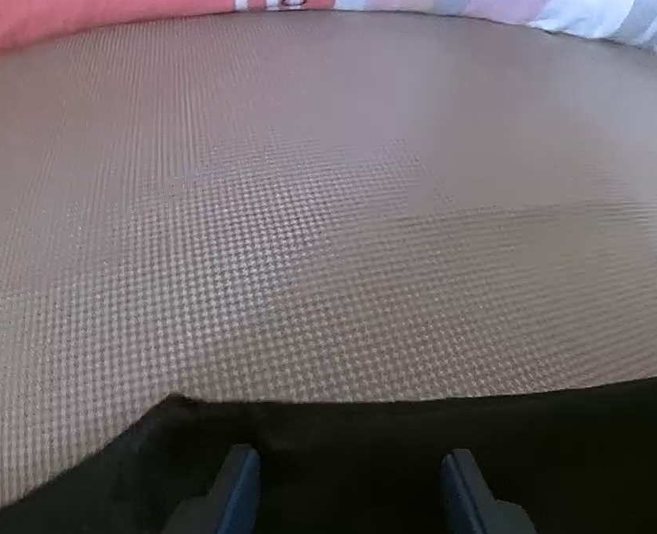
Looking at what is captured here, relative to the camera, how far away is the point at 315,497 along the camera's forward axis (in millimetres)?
111

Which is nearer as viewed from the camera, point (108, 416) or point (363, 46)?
point (108, 416)

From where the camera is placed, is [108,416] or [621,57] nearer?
[108,416]

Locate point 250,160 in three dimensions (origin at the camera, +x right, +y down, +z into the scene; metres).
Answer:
(-0.034, -0.046, 0.206)

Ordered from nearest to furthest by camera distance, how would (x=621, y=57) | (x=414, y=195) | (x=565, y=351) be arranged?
(x=565, y=351) < (x=414, y=195) < (x=621, y=57)

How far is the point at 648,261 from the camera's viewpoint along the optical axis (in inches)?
7.59

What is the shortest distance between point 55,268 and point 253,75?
0.159 m

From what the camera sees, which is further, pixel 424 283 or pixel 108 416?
pixel 424 283

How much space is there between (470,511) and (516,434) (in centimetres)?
4.9

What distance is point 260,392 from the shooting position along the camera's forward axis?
0.441 feet

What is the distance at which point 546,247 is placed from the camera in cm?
18.8

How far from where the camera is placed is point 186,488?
111mm

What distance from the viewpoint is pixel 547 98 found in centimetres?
29.0

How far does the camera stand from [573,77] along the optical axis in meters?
0.327

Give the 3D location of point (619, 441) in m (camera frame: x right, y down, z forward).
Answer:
(0.092, 0.053, 0.126)

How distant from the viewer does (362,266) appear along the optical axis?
170 mm

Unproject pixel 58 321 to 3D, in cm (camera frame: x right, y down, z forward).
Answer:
(-9.1, 1.6, 14.4)

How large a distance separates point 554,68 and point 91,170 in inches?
13.13

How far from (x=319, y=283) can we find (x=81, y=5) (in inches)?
11.55

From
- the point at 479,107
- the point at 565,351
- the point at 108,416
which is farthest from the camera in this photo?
the point at 479,107

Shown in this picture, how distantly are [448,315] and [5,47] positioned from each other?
0.372 meters

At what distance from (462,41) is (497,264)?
236mm

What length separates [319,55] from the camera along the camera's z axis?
0.286 m
